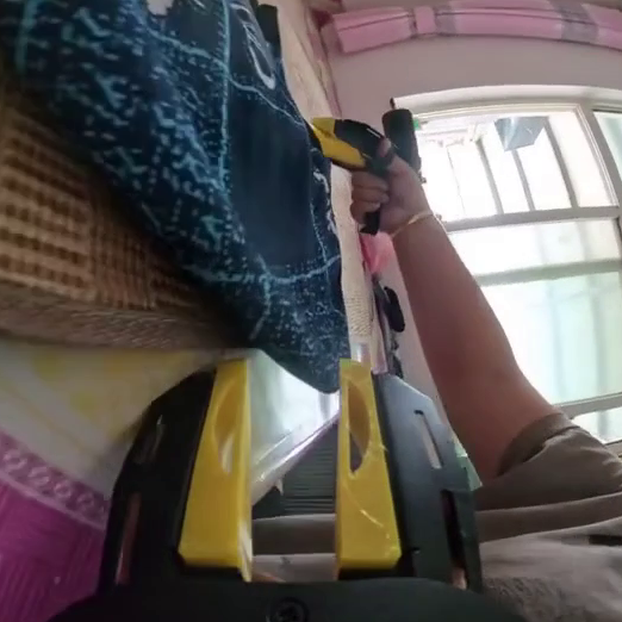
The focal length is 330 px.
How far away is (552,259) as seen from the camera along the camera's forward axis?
5.406 feet

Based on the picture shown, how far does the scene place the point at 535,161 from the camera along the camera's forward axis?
1704 mm

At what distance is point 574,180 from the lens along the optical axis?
1.618 meters

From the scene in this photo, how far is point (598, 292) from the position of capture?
155.2 cm

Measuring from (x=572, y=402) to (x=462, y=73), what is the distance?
2.031m

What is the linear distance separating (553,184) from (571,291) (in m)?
0.650

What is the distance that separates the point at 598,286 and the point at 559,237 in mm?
373

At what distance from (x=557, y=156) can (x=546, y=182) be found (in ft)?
0.733

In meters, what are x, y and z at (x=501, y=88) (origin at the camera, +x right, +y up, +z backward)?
(1.125, 1.363, -1.606)

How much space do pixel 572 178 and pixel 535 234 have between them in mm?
491

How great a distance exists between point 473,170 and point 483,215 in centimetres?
28.2

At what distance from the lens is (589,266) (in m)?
1.574

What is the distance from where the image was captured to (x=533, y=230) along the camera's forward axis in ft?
5.521

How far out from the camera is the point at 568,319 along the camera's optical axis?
1604 millimetres

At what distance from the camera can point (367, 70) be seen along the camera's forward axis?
5.935ft

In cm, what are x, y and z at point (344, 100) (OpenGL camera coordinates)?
(20.8, 128.0, -184.3)

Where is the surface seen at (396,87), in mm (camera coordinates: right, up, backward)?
(506, 1346, -1759)

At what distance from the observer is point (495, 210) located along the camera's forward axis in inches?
68.69
